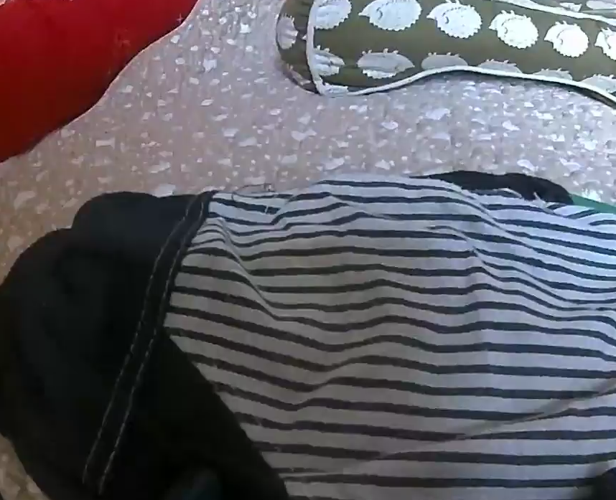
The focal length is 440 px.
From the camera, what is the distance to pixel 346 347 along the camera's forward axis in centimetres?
11.7

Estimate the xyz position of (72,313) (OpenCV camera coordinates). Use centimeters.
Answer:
(-7.1, 1.5, 11.7)

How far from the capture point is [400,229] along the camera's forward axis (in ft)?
0.459

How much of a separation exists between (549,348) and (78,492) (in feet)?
0.457

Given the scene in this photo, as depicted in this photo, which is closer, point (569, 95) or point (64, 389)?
point (64, 389)

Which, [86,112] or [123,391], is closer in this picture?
[123,391]

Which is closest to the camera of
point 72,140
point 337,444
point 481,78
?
point 337,444

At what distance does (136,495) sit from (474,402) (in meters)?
0.091

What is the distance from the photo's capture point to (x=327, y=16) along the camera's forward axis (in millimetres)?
317

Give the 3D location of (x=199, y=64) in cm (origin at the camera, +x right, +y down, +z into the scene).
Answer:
(-12.9, -21.0, 46.0)

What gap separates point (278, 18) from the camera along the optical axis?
0.366 metres

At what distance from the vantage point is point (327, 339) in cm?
11.9

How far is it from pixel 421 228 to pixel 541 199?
58 millimetres

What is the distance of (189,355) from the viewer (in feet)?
0.379

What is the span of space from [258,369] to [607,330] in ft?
0.356

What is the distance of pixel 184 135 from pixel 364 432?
0.272 metres

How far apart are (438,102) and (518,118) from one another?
61mm

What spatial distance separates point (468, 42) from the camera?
12.39 inches

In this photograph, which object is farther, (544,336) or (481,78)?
(481,78)

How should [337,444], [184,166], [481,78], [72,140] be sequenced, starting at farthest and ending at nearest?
[481,78] → [72,140] → [184,166] → [337,444]

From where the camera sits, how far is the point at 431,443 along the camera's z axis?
9.4 cm

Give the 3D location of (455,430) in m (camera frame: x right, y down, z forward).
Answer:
(0.035, 0.043, 0.096)

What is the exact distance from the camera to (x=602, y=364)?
10.6cm
